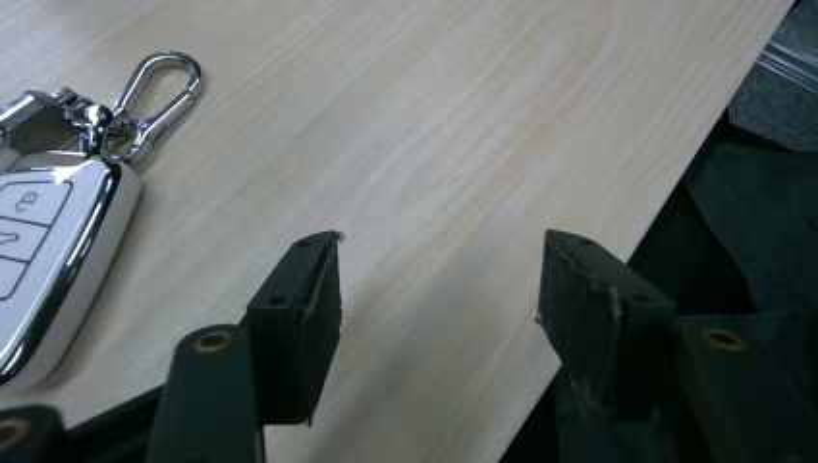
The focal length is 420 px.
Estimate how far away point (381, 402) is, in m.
0.114
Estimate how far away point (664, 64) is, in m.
0.160
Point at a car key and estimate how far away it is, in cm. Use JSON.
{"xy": [70, 190], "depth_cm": 11.6}
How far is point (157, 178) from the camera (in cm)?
13.4
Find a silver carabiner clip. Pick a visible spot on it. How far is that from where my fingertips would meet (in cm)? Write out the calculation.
Where the fingertips would meet: at (444, 259), depth ~ 11.4 cm
Silver carabiner clip: at (137, 130), depth ~ 13.4 cm
Forward = object depth - fingertip depth = 13.4 - 11.4 = 2.0 cm
Right of the fingertips ~ -9.7 cm
Down from the fingertips ~ -4.0 cm
Straight-line distance = sqrt(forward**2 + right**2 + down**2) = sqrt(2.0**2 + (-9.7)**2 + (-4.0)**2) = 10.7 cm
